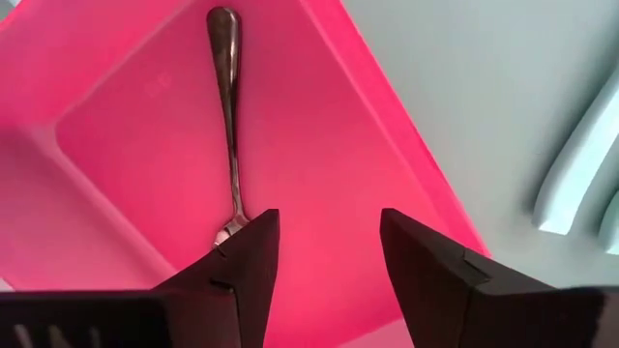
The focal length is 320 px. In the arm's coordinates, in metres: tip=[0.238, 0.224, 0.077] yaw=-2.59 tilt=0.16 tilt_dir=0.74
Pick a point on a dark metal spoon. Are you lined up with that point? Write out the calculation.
Dark metal spoon: at (229, 107)
Going straight down, the gripper lands at: (348, 159)
Gap right in the picture ≈ -0.064 m
Gap up in the picture ≈ 0.028 m
Picture right, in the arm's axes = (cos(yaw), sin(yaw)) = (cos(-2.59), sin(-2.59)) = (-0.852, -0.524)
Picture up, in the arm's axes = (-sin(yaw), cos(yaw)) = (0.524, -0.852)
Move = gap right · picture right + gap up · picture up = -0.064 · (-0.852, -0.524) + 0.028 · (0.524, -0.852) = (0.069, 0.010) m
Target = tip + move = (0.238, 0.224) + (0.069, 0.010) = (0.307, 0.234) m
Distance to move = √(0.069² + 0.010²) = 0.070 m
Lined up (within 0.02 m)? 0.070 ≥ 0.02, so no
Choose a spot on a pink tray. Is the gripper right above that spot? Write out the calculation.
Pink tray: at (319, 116)
Going straight down, the gripper lands at: (348, 159)
Gap right in the picture ≈ -0.017 m
Gap up in the picture ≈ 0.024 m
Picture right, in the arm's axes = (cos(yaw), sin(yaw)) = (cos(-2.59), sin(-2.59)) = (-0.852, -0.524)
Picture up, in the arm's axes = (-sin(yaw), cos(yaw)) = (0.524, -0.852)
Move = gap right · picture right + gap up · picture up = -0.017 · (-0.852, -0.524) + 0.024 · (0.524, -0.852) = (0.027, -0.012) m
Target = tip + move = (0.238, 0.224) + (0.027, -0.012) = (0.265, 0.212) m
Distance to move = √(0.027² + (-0.012)²) = 0.030 m
Lined up (within 0.02 m)? 0.030 ≥ 0.02, so no
